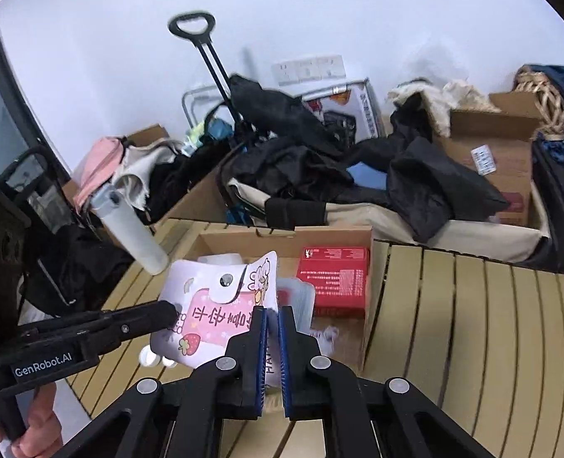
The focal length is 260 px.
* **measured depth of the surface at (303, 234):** 0.402 metres.
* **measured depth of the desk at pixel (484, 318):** 0.266 metres.
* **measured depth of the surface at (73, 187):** 1.187 metres.
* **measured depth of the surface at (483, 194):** 0.295 metres.
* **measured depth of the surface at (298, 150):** 0.557 metres.
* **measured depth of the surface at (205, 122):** 0.771 metres.
